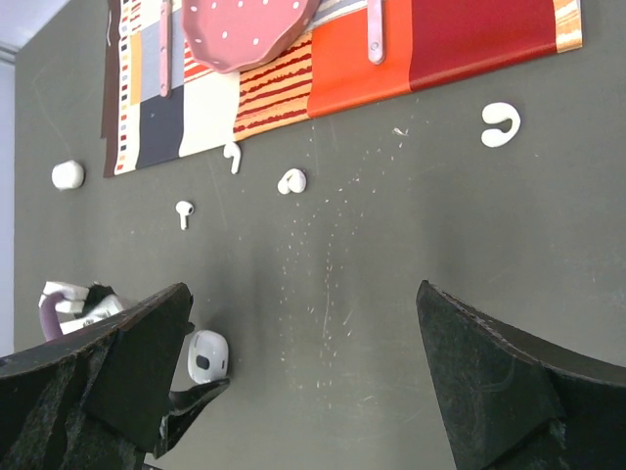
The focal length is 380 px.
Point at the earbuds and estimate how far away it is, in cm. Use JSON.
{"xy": [233, 157], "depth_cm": 39.7}
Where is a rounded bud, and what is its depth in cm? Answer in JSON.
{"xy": [291, 181], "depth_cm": 33.7}
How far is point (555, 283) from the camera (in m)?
0.233
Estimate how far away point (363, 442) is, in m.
0.300
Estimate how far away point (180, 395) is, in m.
0.304
